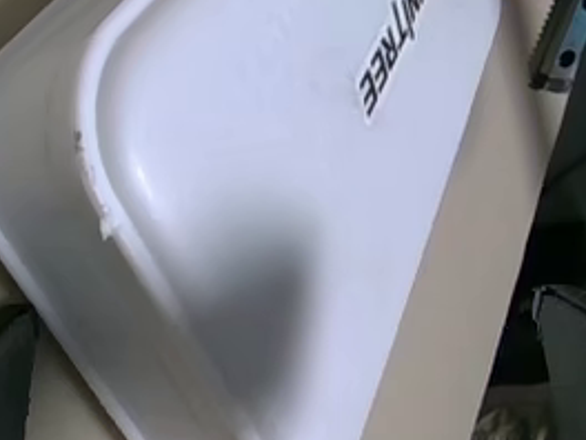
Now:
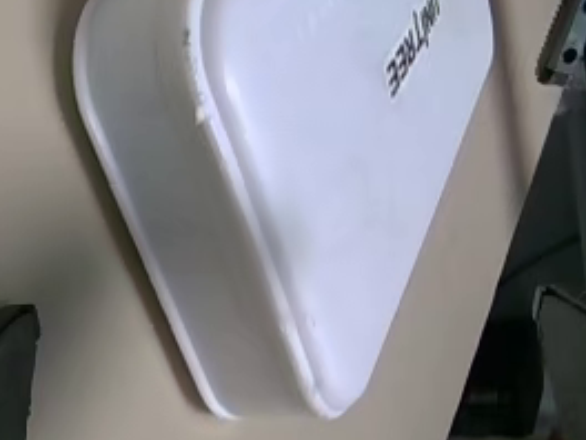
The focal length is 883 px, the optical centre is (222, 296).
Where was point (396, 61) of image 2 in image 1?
[371, 71]
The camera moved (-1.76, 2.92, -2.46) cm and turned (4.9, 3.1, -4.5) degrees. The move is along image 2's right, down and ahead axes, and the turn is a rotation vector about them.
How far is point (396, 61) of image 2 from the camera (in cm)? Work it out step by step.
In image 1: (371, 71)
Lens distortion: small
With the camera's turn undone = (371, 71) rotated by (-4.9, -3.1, 4.5) degrees = (334, 161)
Disparity in y = 161 - 61 = 100 px
Pixels from centre = 161 - 296 = -135 px
Depth = (focal length × move down - pixels from centre × move ahead) / disparity = (883 × 2.92 - (-135) × (-2.46)) / 100 = (2578.36 - 332.1) / 100 = 2246.26 / 100 = 22.5 cm
